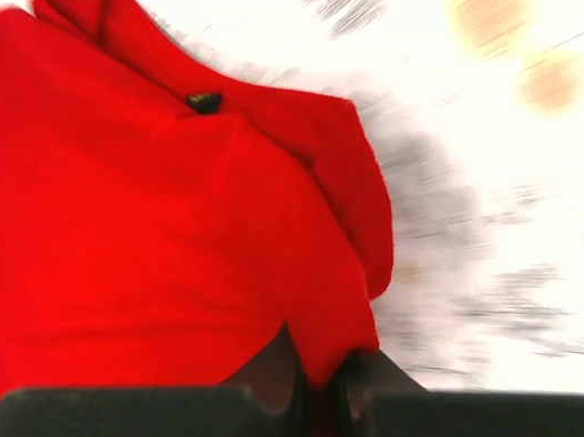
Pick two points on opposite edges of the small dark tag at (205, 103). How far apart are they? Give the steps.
True span ≈ 1.4 cm
Edge pixels: (187, 103), (220, 103)
Span in pixels = 220 - 187 = 33 px
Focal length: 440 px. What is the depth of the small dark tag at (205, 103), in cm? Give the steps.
Depth = focal length · true span / span in pixels = 440 · 1.4 / 33 = 18.7 cm
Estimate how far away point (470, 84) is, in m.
0.197
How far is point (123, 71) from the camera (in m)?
0.189
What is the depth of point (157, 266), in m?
0.201
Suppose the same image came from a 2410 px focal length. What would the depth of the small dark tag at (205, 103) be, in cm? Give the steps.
Depth = focal length · true span / span in pixels = 2410 · 1.4 / 33 = 102.2 cm
